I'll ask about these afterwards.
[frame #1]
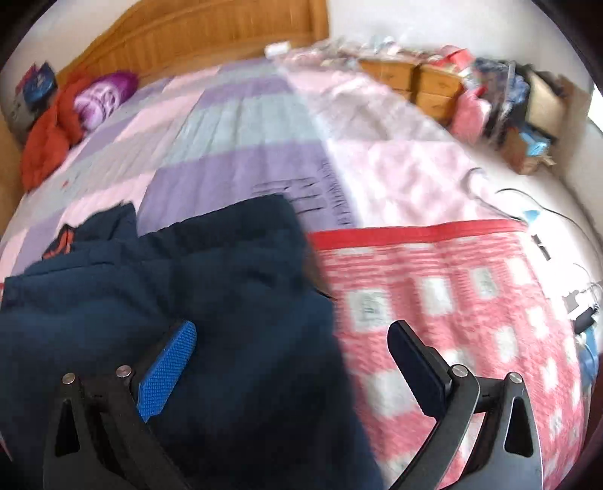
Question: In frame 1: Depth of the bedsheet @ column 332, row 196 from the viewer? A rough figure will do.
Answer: 29cm

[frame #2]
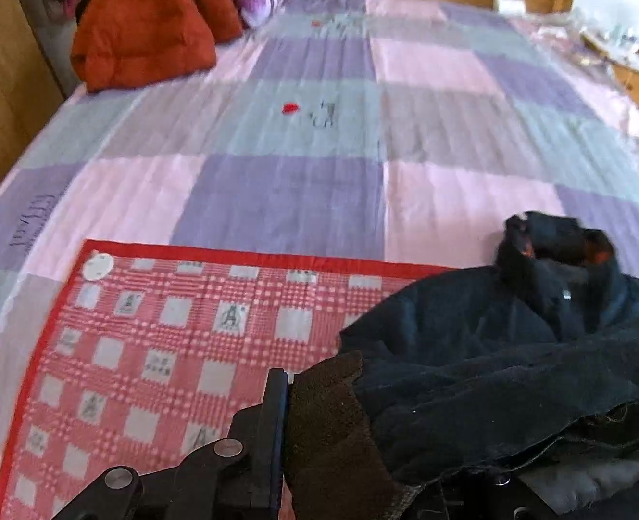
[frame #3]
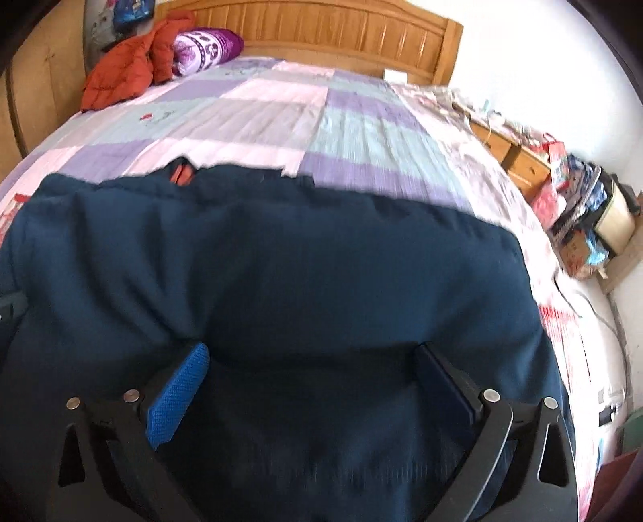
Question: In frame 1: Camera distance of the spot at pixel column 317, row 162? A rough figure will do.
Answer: 33cm

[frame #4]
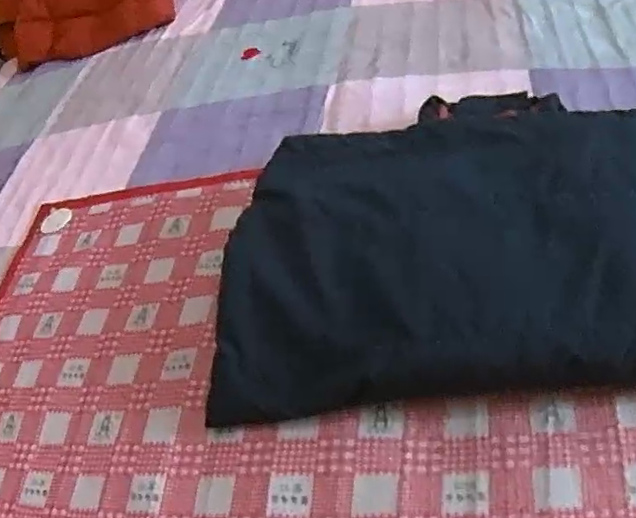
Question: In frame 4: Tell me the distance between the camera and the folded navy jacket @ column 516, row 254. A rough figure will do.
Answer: 53cm

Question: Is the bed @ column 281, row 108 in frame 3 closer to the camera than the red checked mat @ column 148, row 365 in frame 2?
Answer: No

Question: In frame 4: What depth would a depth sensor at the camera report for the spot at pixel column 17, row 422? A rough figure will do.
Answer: 63cm

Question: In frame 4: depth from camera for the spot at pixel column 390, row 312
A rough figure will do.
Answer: 53cm

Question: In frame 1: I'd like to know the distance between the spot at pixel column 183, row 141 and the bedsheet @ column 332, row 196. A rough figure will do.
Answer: 37cm

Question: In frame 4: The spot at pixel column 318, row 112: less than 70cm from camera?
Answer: No

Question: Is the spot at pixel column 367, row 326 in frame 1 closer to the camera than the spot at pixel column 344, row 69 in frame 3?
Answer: Yes

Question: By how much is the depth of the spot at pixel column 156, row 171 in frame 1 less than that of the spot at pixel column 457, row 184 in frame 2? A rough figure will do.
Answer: 9cm

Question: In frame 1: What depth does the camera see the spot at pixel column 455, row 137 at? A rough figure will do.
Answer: 130cm

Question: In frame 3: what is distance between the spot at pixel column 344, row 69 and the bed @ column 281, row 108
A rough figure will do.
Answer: 102cm

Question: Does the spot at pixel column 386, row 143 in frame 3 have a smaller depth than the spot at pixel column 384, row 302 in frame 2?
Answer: No

